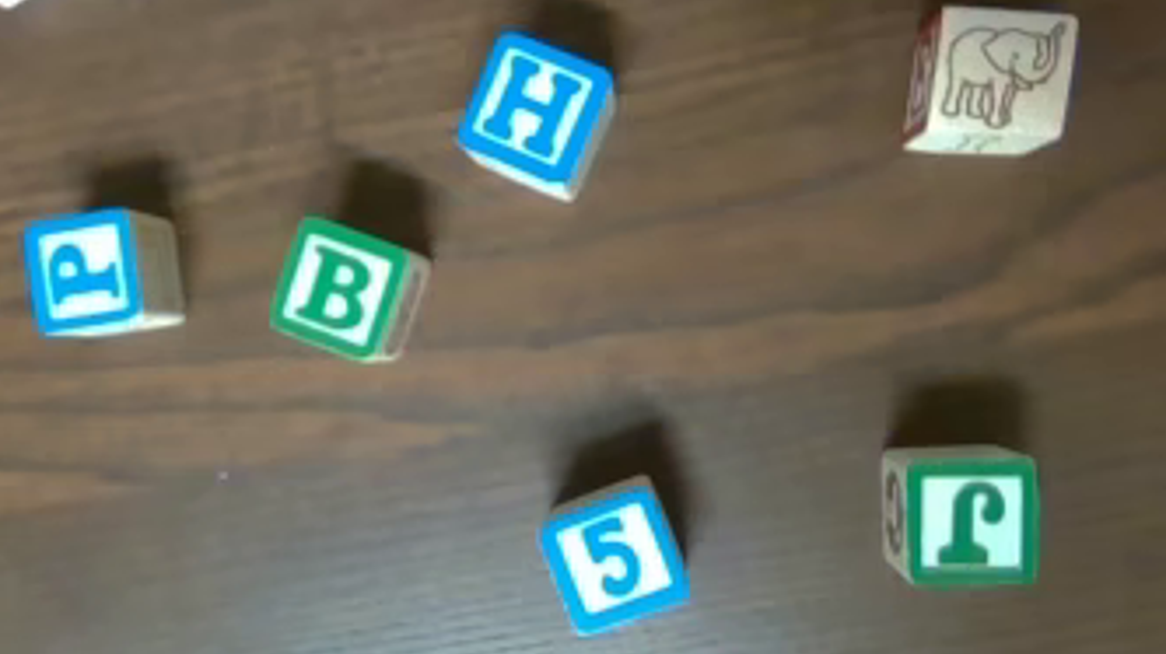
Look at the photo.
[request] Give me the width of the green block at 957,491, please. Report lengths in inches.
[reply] about 1.4 inches
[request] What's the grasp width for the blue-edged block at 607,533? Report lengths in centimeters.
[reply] about 3.0 centimeters
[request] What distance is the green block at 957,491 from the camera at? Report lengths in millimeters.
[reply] about 271 millimeters
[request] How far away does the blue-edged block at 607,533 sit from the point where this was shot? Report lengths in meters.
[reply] about 0.283 meters
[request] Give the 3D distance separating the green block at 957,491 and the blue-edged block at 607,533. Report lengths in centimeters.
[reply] about 8.4 centimeters
